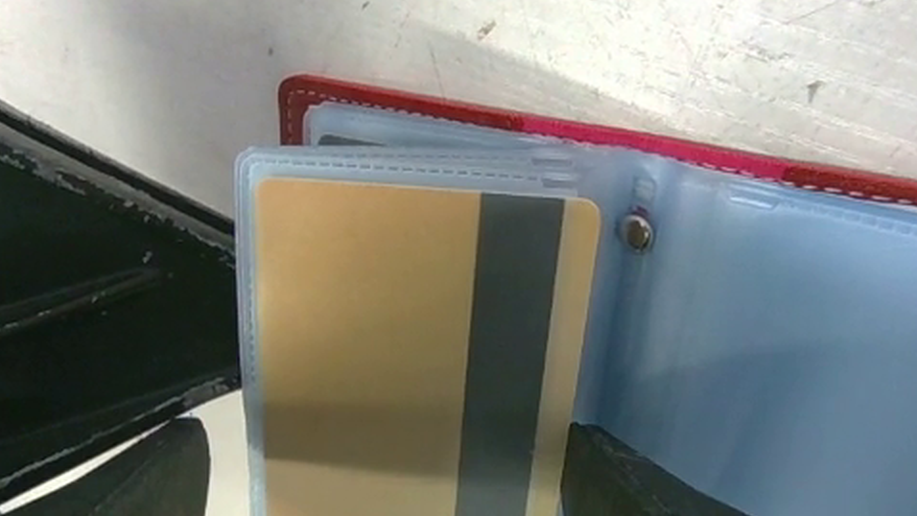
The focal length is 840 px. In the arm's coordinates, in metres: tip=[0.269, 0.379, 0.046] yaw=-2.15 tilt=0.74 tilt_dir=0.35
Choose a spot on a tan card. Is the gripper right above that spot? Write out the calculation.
Tan card: at (359, 375)
Where the gripper would land: (381, 436)
Error right in the image ≈ 0.001 m
Error up in the image ≈ 0.016 m
Image right, in the arm's axes = (cos(yaw), sin(yaw)) = (cos(-2.15), sin(-2.15)) = (-0.547, -0.837)
Image up, in the arm's axes = (-sin(yaw), cos(yaw)) = (0.837, -0.547)
Move = error right × image right + error up × image up = 0.001 × (-0.547, -0.837) + 0.016 × (0.837, -0.547) = (0.013, -0.010) m
Target = tip + move = (0.269, 0.379) + (0.013, -0.010) = (0.282, 0.369) m
Length of the move = √(0.013² + (-0.010)²) = 0.016 m
Lined up (within 0.02 m)? 0.016 < 0.02, so yes
